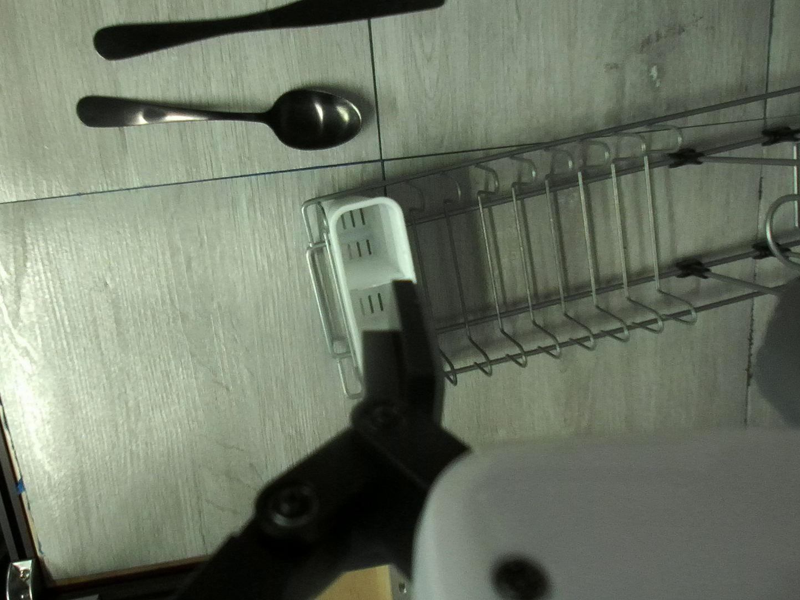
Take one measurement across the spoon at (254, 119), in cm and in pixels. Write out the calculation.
True size ≈ 19.4 cm
Opposite edges: (80, 119), (361, 119)
Size in pixels = 361 − 80 = 281 px
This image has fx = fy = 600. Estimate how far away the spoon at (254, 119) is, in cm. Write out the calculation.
Distance from the camera = focal length × true size ÷ size in pixels = 600 × 19.4 ÷ 281 = 41.4 cm
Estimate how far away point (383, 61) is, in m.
0.428
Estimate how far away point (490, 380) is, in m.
0.497
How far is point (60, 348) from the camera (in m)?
0.450
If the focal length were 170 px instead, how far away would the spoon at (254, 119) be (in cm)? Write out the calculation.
Distance from the camera = focal length × true size ÷ size in pixels = 170 × 19.4 ÷ 281 = 11.7 cm
